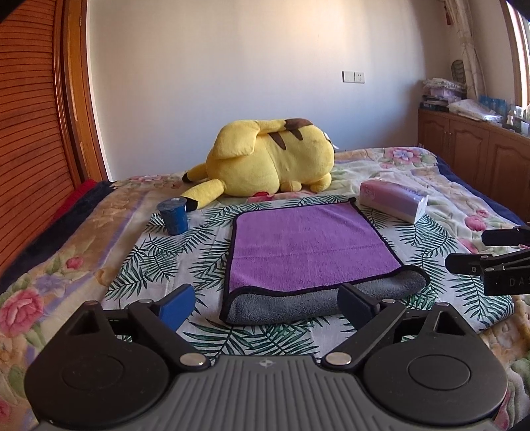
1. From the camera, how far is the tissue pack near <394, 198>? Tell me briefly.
In camera coordinates, the tissue pack near <394, 198> has a depth of 0.50 m.
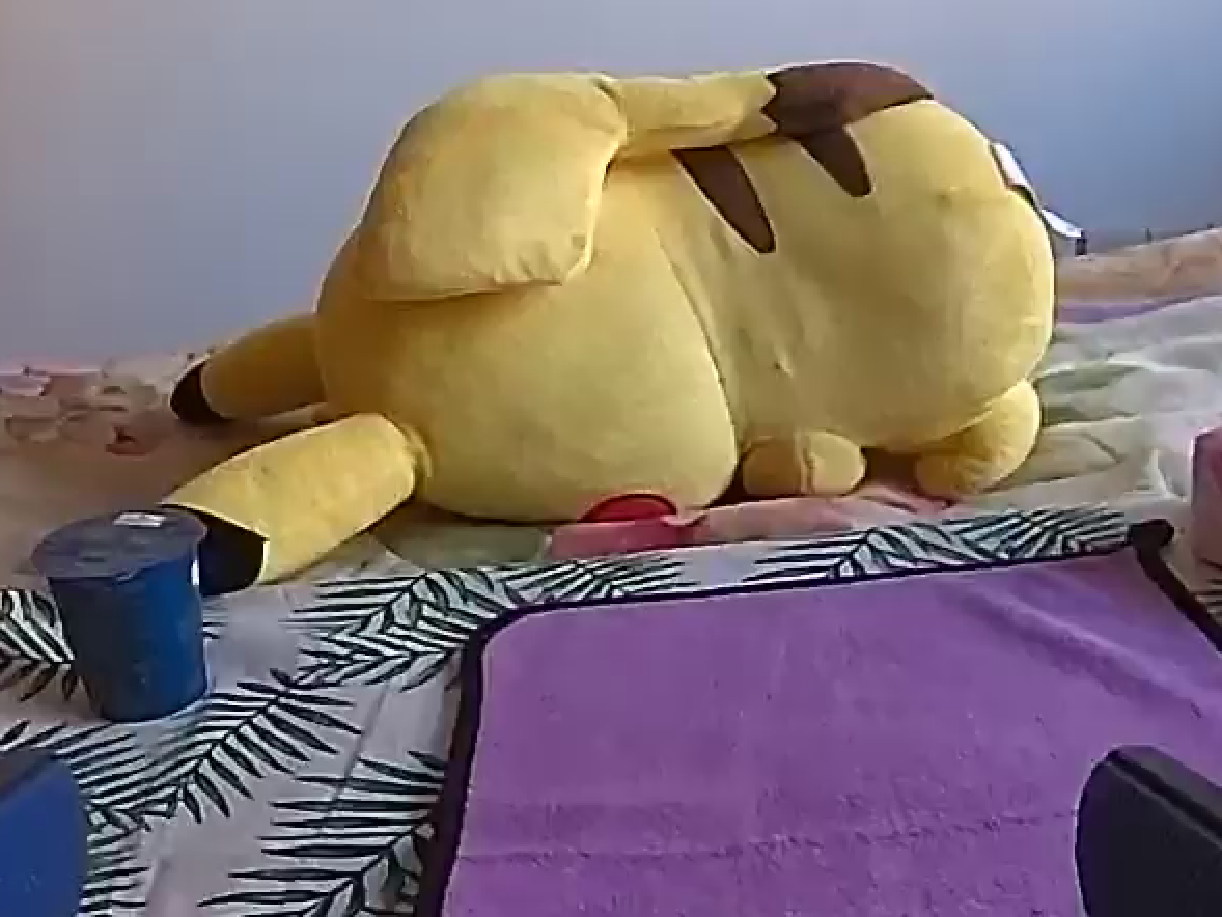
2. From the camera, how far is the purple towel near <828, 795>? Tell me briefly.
In camera coordinates, the purple towel near <828, 795> has a depth of 0.49 m.
